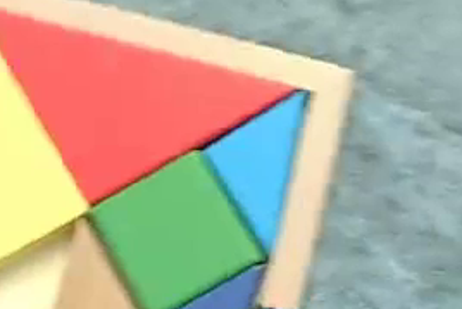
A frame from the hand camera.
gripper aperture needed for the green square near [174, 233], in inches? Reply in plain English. Roughly 1.4 in.
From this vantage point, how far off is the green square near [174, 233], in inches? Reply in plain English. Maybe 8.3 in.
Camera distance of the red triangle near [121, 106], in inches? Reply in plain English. About 8.5 in.
